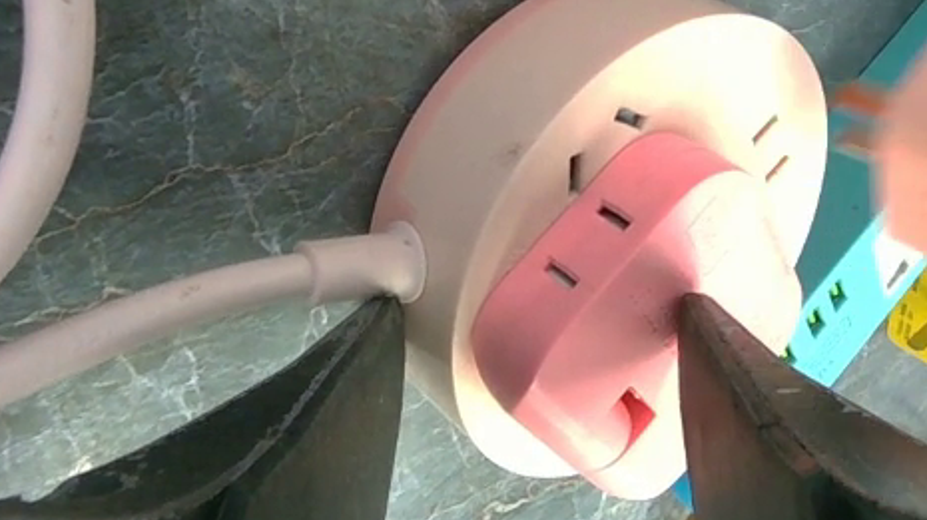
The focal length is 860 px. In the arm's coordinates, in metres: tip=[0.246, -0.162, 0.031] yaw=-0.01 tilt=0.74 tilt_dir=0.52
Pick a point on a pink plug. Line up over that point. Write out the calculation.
Pink plug: pixel (658, 234)
Spot straight below the gripper: (534, 313)
Error right in the picture ≈ 0.012 m
Error up in the picture ≈ 0.019 m
Picture right, in the arm's axes = (cos(yaw), sin(yaw)) = (cos(-0.01), sin(-0.01)) = (1.000, -0.010)
Picture up, in the arm's axes = (-sin(yaw), cos(yaw)) = (0.010, 1.000)
Move = error right × picture right + error up × picture up = 0.012 × (1.000, -0.010) + 0.019 × (0.010, 1.000) = (0.012, 0.019) m
Goal = tip + move = (0.246, -0.162) + (0.012, 0.019) = (0.258, -0.143) m
Length of the move = √(0.012² + 0.019²) = 0.022 m
Lined up before moving (within 0.02 m)? 0.022 ≥ 0.02, so no
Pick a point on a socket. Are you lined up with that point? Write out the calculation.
Socket: pixel (622, 58)
Spot straight below the gripper: (534, 313)
Error right in the picture ≈ 0.018 m
Error up in the picture ≈ 0.042 m
Picture right, in the arm's axes = (cos(yaw), sin(yaw)) = (cos(-0.01), sin(-0.01)) = (1.000, -0.010)
Picture up, in the arm's axes = (-sin(yaw), cos(yaw)) = (0.010, 1.000)
Move = error right × picture right + error up × picture up = 0.018 × (1.000, -0.010) + 0.042 × (0.010, 1.000) = (0.018, 0.042) m
Goal = tip + move = (0.246, -0.162) + (0.018, 0.042) = (0.264, -0.120) m
Length of the move = √(0.018² + 0.042²) = 0.046 m
Lined up (within 0.02 m)? 0.046 ≥ 0.02, so no
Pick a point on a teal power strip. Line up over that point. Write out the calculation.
Teal power strip: pixel (858, 267)
Spot straight below the gripper: (534, 313)
Error right in the picture ≈ 0.107 m
Error up in the picture ≈ -0.038 m (as if seen from straight overhead; perspective puts the point's pixel above the landing spot)
Picture right, in the arm's axes = (cos(yaw), sin(yaw)) = (cos(-0.01), sin(-0.01)) = (1.000, -0.010)
Picture up, in the arm's axes = (-sin(yaw), cos(yaw)) = (0.010, 1.000)
Move = error right × picture right + error up × picture up = 0.107 × (1.000, -0.010) + (-0.038) × (0.010, 1.000) = (0.107, -0.039) m
Goal = tip + move = (0.246, -0.162) + (0.107, -0.039) = (0.353, -0.201) m
Length of the move = √(0.107² + (-0.039)²) = 0.114 m
Lined up before moving (within 0.02 m)? 0.114 ≥ 0.02, so no
